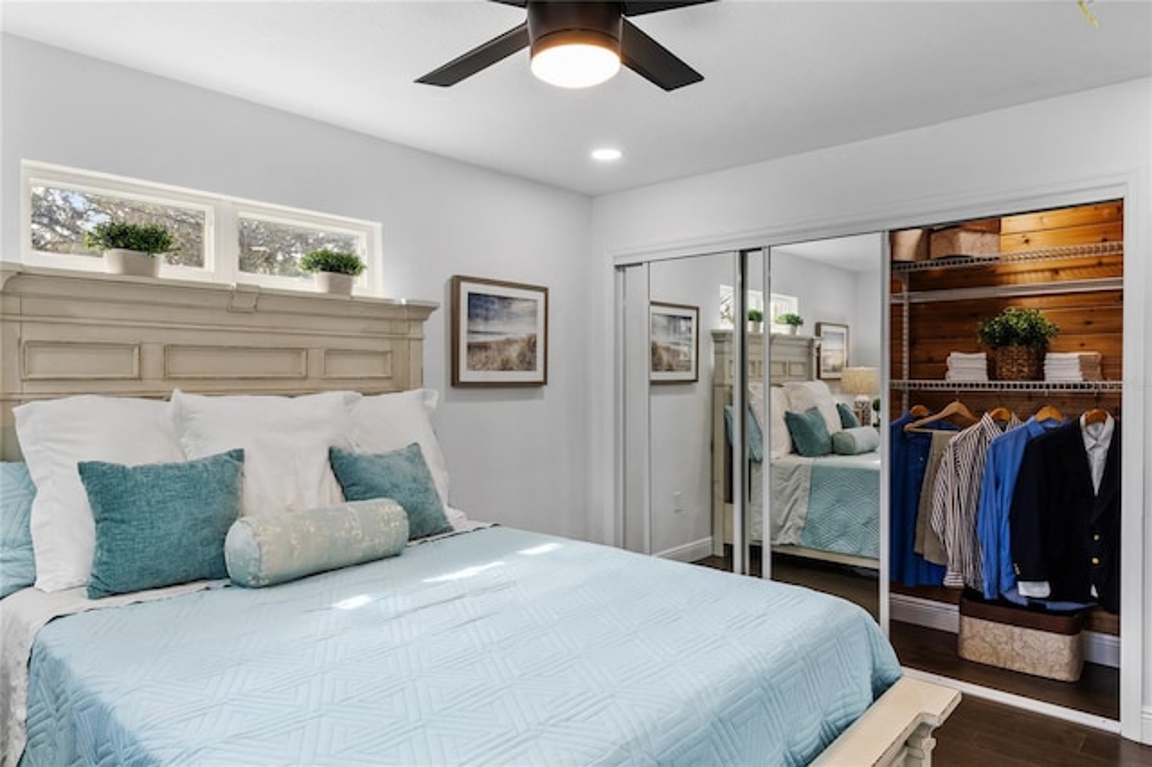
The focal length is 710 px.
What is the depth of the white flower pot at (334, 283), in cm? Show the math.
Edge pixels: (313, 277), (355, 282)
Real size ≈ 19.0 cm
Size in pixels = √((355 - 313)² + (282 - 277)²) = 42 px
Distance = focal length × real size / size in pixels = 710 × 19.0 / 42 = 321.2 cm
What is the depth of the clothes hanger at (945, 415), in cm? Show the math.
Edge pixels: (905, 425), (977, 418)
Real size ≈ 36.5 cm
Size in pixels = √((977 - 905)² + (425 - 418)²) = 72 px
Distance = focal length × real size / size in pixels = 710 × 36.5 / 72 = 359.9 cm
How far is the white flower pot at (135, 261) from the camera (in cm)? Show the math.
Edge pixels: (104, 260), (160, 265)
Real size ≈ 20.6 cm
Size in pixels = √((160 - 104)² + (265 - 260)²) = 56 px
Distance = focal length × real size / size in pixels = 710 × 20.6 / 56 = 261.2 cm
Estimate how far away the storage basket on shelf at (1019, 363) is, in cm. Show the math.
Edge pixels: (990, 363), (1043, 363)
Real size ≈ 24.6 cm
Size in pixels = 1043 - 990 = 53 px
Distance = focal length × real size / size in pixels = 710 × 24.6 / 53 = 329.5 cm
